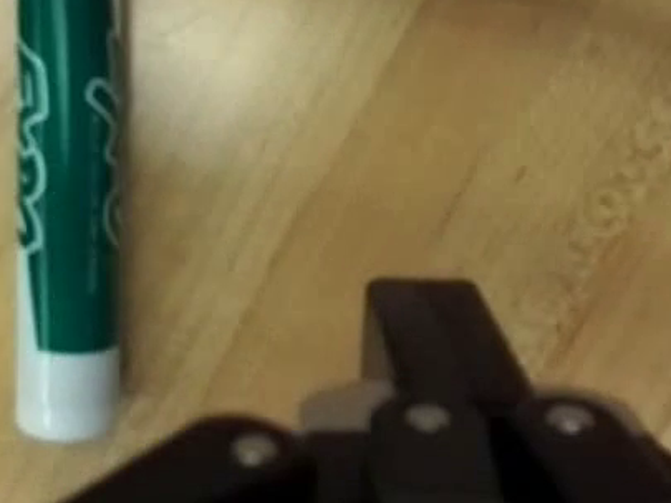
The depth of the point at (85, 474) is 9.2 inches.
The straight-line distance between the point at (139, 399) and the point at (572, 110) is 3.8 inches.
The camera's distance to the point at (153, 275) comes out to 8.8 inches.
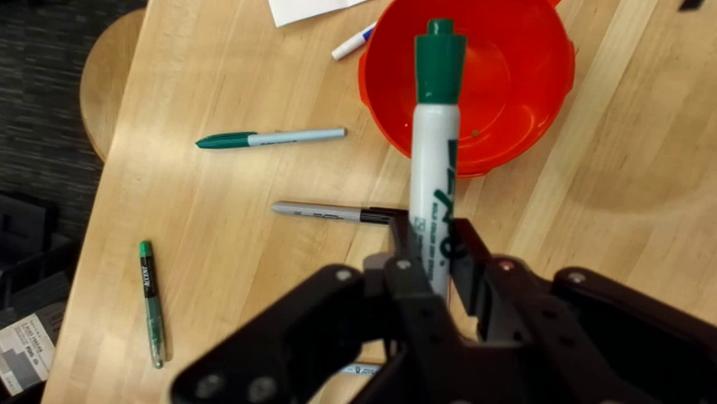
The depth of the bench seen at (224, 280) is 16.1 inches.
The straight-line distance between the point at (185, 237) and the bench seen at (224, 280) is 2.3 inches.
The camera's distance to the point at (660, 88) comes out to 13.5 inches.
